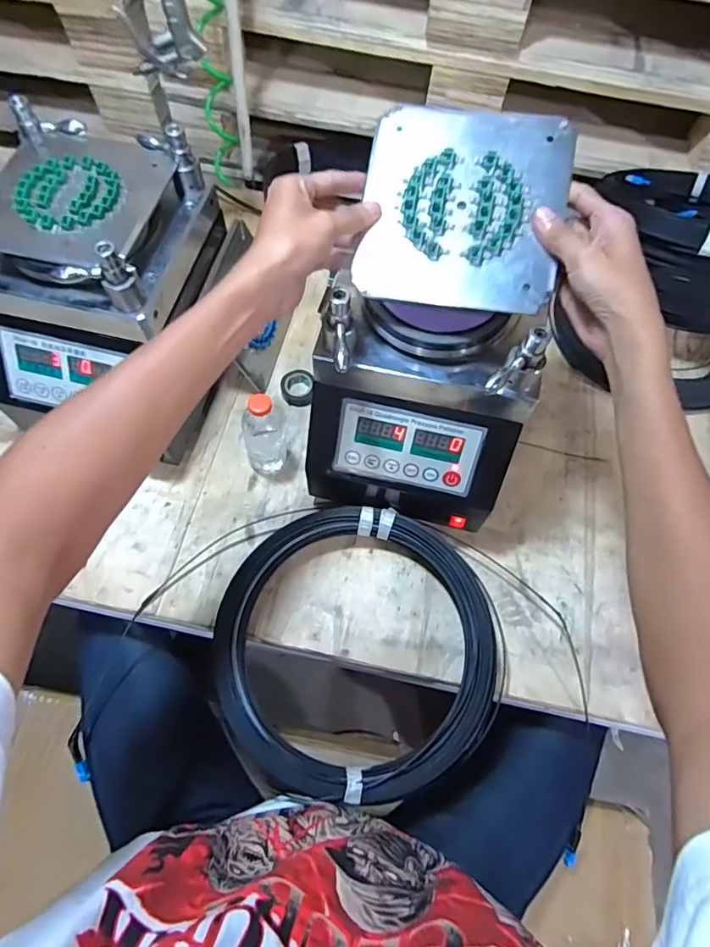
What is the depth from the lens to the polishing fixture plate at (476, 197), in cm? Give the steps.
Opposite edges: (364, 188), (566, 212)
Actual span across the view ~ 17.6 cm
Span in the image = sqrt((566 - 364)**2 + (212 - 188)**2) = 203 px
Focal length ~ 510 px
Distance from the camera = focal length * actual span / span in the image = 510 * 17.6 / 203 = 44.2 cm
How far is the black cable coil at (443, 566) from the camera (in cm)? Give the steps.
Opposite edges: (353, 506), (353, 805)
Actual span across the view ~ 34.0 cm
Span in the image = 805 - 506 = 299 px
Distance from the camera = focal length * actual span / span in the image = 510 * 34.0 / 299 = 58.0 cm
